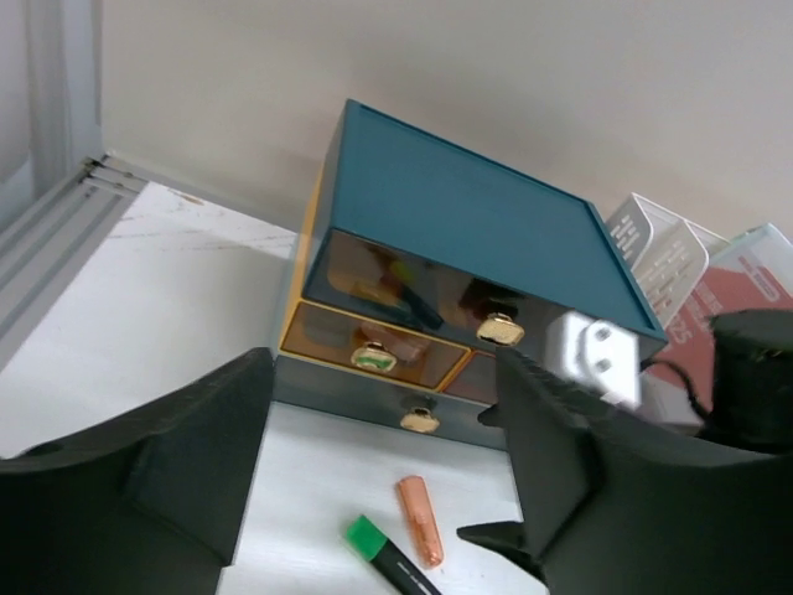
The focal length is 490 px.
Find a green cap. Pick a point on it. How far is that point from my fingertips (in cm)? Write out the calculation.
Where the fingertips would meet: at (380, 357), depth ~ 14.9 cm
Green cap: at (364, 536), depth ~ 42.7 cm
Ahead = object depth - fingertip depth = 42.7 - 14.9 = 27.8 cm
Right of the fingertips ~ -2.5 cm
Down from the fingertips ~ 18.9 cm
Total distance = sqrt(ahead**2 + right**2 + down**2) = sqrt(27.8**2 + (-2.5)**2 + 18.9**2) = 33.7 cm
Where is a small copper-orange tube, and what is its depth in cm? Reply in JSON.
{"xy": [411, 489], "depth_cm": 48.1}
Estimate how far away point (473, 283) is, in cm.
38.6
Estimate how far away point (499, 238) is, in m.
0.439
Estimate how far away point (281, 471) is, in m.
0.449
